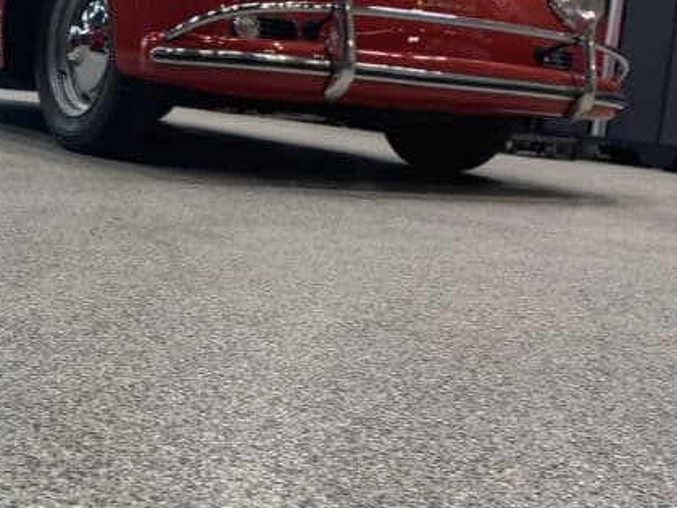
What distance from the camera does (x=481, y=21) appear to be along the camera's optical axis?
333 centimetres

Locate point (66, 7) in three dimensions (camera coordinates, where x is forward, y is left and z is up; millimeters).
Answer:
(3480, 798, 730)

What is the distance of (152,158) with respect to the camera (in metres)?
3.42

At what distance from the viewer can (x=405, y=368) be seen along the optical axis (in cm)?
131

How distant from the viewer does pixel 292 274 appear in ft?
5.92

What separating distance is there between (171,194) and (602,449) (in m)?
1.69

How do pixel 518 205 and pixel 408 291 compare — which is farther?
pixel 518 205

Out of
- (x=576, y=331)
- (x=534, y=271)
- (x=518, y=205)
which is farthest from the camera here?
(x=518, y=205)

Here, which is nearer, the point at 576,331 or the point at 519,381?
the point at 519,381

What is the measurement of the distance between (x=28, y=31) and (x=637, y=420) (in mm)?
2912

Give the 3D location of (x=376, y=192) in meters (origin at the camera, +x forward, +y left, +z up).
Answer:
(3.17, -0.09, 0.16)

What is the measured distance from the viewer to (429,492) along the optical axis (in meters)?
0.91

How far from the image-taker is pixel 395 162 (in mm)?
4382

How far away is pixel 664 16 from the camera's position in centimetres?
658

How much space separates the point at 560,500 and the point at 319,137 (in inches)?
181

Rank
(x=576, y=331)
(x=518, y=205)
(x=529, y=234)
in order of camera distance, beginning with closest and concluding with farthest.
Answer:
(x=576, y=331) < (x=529, y=234) < (x=518, y=205)

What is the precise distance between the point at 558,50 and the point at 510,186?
1.75 feet

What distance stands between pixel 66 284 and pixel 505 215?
5.34ft

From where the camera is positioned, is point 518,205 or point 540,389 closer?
point 540,389

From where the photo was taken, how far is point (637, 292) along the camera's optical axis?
199cm

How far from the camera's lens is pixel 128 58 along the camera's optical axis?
3.06 m

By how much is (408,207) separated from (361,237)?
64cm

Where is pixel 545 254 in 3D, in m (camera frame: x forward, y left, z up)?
(2.33, -0.38, 0.00)
